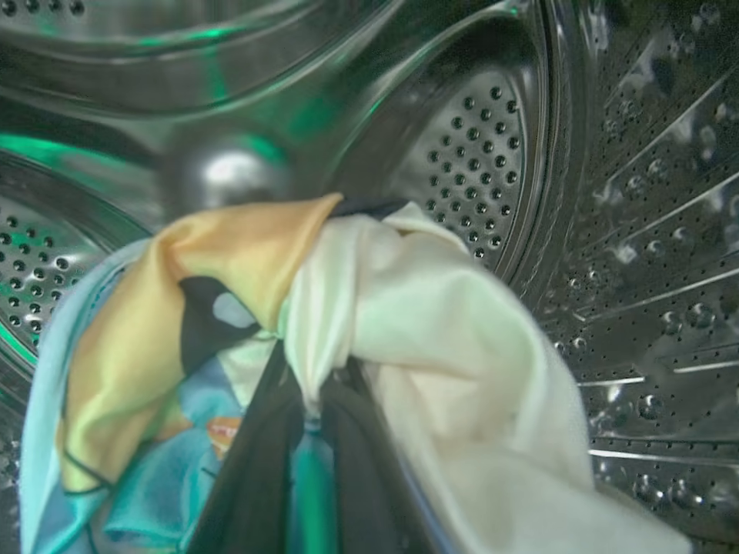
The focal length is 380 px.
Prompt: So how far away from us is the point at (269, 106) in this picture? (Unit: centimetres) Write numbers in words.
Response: twenty-six centimetres

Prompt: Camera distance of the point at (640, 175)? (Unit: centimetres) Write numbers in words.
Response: twenty-six centimetres

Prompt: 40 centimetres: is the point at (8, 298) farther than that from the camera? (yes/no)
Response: no

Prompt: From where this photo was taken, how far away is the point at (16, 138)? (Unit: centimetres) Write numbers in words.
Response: twenty-three centimetres

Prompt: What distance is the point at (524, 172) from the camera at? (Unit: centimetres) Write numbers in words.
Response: thirty-three centimetres

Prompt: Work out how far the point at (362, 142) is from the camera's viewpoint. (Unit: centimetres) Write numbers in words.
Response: thirty centimetres

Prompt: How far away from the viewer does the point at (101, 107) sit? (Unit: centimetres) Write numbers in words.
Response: twenty-three centimetres

